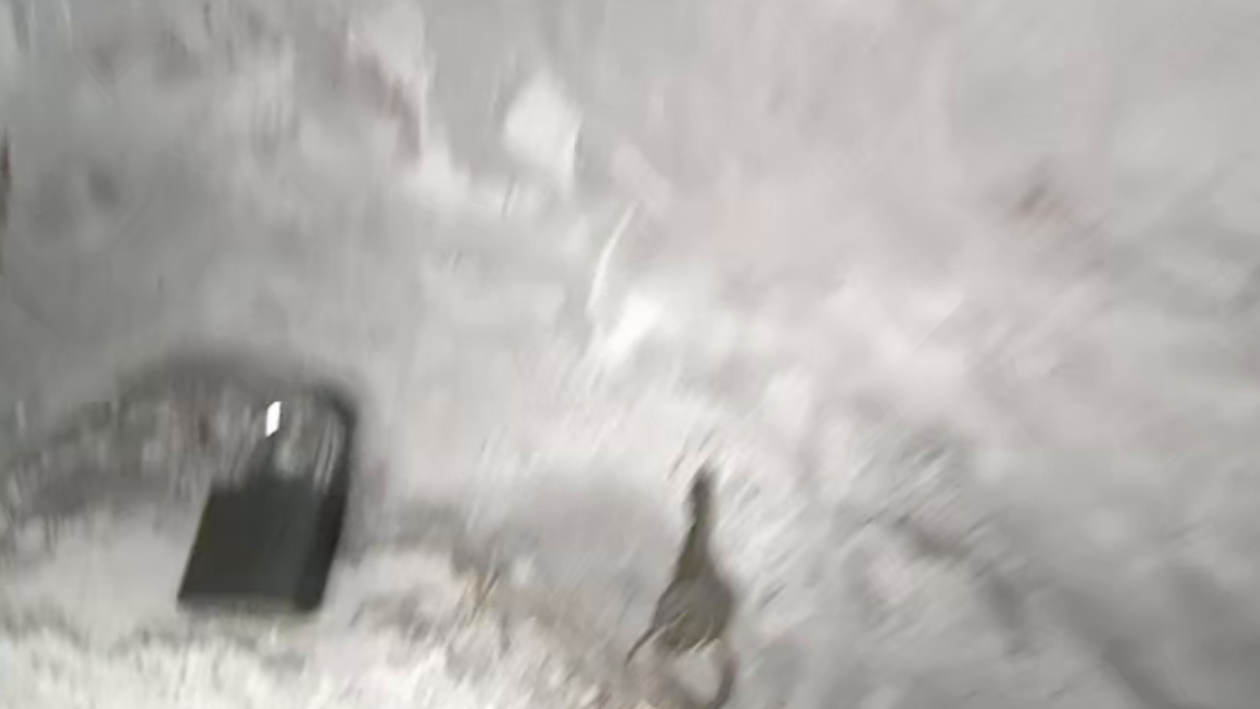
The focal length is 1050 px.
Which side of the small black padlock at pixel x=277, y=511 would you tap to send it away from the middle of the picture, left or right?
right
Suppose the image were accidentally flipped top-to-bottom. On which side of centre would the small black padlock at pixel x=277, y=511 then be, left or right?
left
